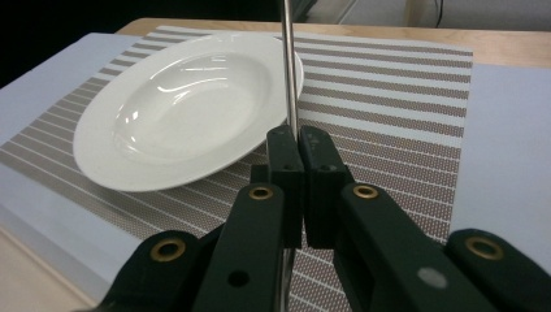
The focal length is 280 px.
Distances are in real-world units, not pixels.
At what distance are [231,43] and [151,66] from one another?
93mm

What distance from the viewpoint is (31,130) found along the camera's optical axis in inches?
13.15

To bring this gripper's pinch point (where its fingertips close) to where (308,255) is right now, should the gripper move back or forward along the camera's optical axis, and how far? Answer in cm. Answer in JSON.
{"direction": "forward", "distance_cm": 6.4}

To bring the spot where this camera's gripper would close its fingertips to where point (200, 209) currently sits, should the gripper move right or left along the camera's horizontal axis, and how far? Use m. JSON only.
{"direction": "left", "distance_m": 0.065}

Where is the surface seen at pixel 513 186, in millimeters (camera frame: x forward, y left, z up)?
(179, -153, -20)

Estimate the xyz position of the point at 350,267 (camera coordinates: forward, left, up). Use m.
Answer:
(0.073, -0.020, -0.029)

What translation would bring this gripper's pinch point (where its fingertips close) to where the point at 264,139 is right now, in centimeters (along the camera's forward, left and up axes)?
(8.6, 1.6, 1.8)

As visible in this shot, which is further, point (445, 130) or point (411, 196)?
point (445, 130)

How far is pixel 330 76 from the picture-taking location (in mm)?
291

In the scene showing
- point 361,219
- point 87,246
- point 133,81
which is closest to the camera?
point 361,219

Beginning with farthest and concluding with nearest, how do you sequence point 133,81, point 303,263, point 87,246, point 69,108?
point 69,108 → point 133,81 → point 87,246 → point 303,263

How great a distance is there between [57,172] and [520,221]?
0.376 metres

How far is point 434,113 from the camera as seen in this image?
232 millimetres

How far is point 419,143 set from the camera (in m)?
0.216

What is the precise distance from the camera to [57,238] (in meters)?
0.223

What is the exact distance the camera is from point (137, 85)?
0.299 metres

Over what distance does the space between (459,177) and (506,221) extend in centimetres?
3.6

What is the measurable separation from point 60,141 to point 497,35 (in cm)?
49.3

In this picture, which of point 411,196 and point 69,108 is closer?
point 411,196

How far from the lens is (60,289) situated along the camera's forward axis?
0.188 m

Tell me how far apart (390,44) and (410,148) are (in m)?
0.152

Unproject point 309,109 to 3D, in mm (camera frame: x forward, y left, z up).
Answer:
(264, -33, 43)

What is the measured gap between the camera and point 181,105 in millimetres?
295

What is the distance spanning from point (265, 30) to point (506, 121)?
320 mm

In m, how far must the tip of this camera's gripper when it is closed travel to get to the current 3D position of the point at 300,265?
0.087

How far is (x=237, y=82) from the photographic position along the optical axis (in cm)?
29.5
